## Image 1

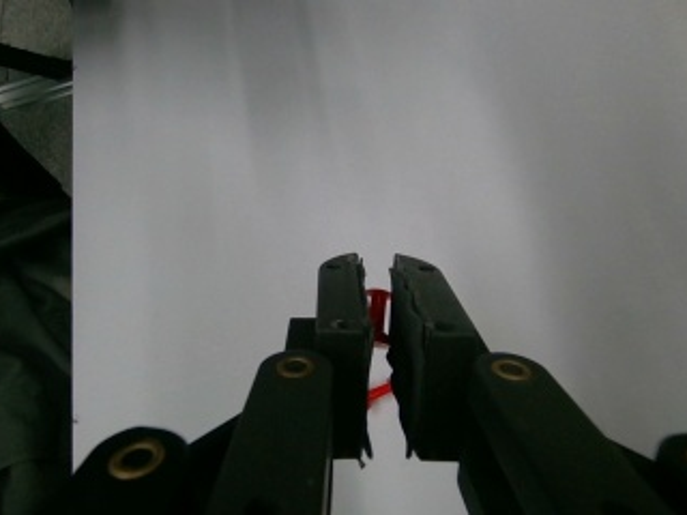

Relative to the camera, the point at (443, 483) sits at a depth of 170 mm.
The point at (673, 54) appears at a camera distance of 207 mm.
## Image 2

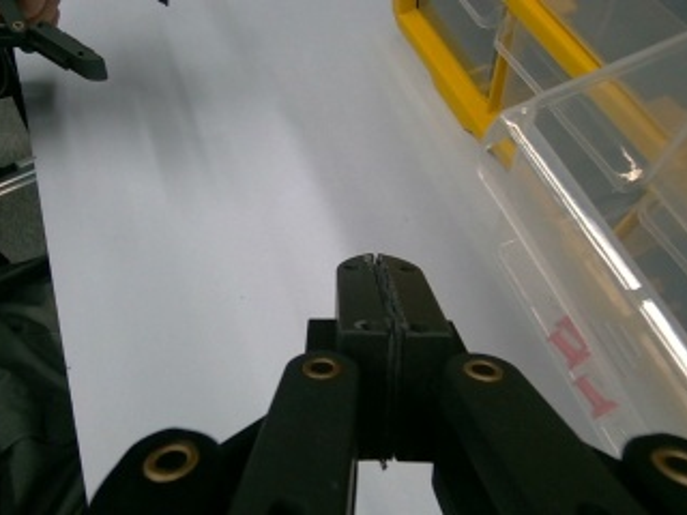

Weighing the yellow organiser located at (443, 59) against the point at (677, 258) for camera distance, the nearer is the point at (677, 258).
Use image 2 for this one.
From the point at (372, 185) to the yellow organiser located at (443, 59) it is 111 mm.
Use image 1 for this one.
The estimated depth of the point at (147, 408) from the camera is 199 mm.
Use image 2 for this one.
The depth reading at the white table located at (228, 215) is 349 mm.
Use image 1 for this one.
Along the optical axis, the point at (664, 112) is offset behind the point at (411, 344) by 117 mm.
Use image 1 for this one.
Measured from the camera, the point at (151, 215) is 230 mm away.
